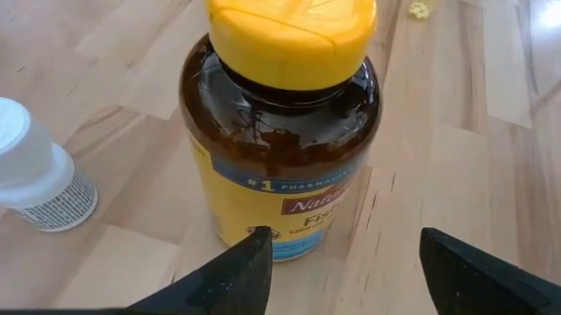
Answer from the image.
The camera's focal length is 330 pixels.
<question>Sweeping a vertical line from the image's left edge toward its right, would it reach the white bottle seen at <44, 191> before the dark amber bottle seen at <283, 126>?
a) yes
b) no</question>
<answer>a</answer>
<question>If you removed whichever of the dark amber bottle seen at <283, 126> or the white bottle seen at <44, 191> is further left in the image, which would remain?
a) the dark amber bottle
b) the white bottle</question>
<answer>a</answer>
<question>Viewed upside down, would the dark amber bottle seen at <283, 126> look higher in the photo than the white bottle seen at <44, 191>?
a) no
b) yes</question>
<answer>a</answer>
